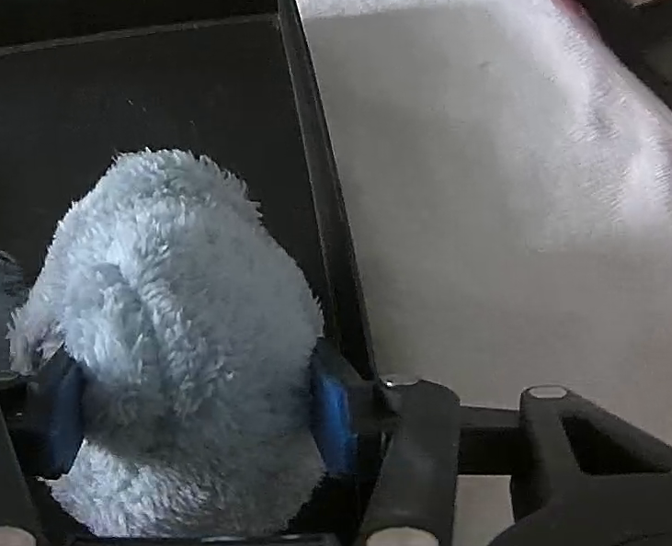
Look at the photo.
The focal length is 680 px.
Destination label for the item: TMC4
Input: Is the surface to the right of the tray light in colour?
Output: Yes, it is light.
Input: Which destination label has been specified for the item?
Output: The specified destination label is TMC4.
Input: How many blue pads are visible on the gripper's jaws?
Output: Two blue pads are visible.
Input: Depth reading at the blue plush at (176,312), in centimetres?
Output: 11.4 cm
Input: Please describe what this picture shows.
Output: A fluffy, pale blue-grey plush object is positioned between the blue-padded jaws of a black gripper, with a black tray beneath it and a pale surface to the right.
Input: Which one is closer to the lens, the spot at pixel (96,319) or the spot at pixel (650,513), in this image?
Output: The spot at pixel (650,513)
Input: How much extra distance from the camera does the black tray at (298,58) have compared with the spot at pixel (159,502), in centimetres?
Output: 14.9 cm
